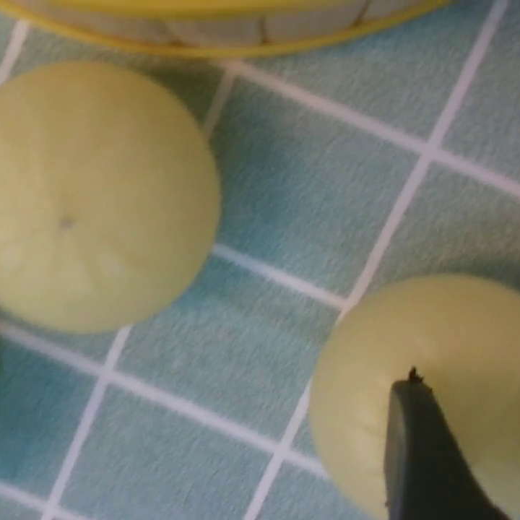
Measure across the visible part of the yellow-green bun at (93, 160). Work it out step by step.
Real size ≈ 5.3 cm
Endpoints: (47, 327), (119, 68)
Apparent size = √((119 − 47)² + (327 − 68)²) = 269 px
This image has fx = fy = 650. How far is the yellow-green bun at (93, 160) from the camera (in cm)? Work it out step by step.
Depth = focal length × real size ÷ apparent size = 650 × 5.3 ÷ 269 = 12.8 cm
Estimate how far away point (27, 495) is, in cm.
17.3
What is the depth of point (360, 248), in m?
0.153
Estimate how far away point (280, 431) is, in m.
0.164
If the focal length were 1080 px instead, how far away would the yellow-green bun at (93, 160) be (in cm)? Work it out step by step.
Depth = focal length × real size ÷ apparent size = 1080 × 5.3 ÷ 269 = 21.3 cm
